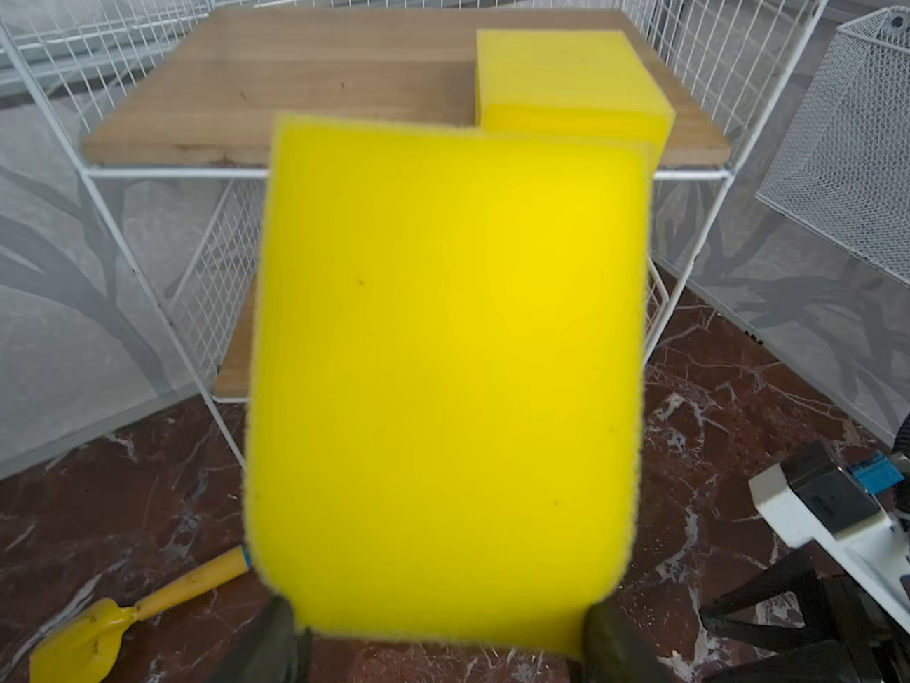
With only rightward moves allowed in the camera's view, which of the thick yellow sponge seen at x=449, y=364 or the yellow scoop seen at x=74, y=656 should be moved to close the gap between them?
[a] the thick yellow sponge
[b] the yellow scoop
b
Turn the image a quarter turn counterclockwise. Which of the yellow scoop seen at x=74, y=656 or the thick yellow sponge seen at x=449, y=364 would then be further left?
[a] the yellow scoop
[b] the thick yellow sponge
b
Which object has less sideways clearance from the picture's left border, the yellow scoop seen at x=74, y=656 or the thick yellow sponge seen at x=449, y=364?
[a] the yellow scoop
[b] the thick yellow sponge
a
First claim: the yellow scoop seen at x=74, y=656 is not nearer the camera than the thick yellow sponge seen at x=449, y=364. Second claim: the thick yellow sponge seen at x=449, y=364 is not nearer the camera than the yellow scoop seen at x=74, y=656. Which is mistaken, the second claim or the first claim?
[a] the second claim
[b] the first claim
a
